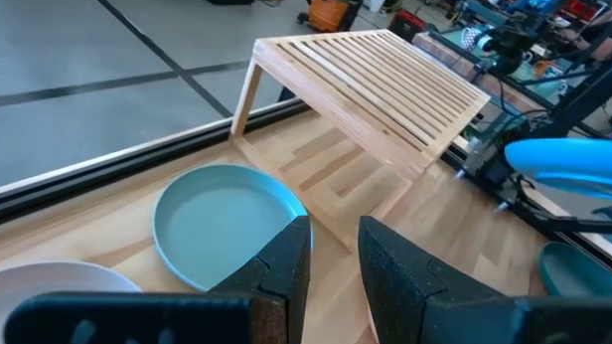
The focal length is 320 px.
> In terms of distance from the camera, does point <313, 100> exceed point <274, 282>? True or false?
true
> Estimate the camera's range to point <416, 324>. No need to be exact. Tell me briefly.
From the lens, point <416, 324> is about 6 centimetres away.
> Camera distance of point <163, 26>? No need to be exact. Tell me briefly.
From the viewpoint of this photo, point <163, 26> is 255 centimetres away.
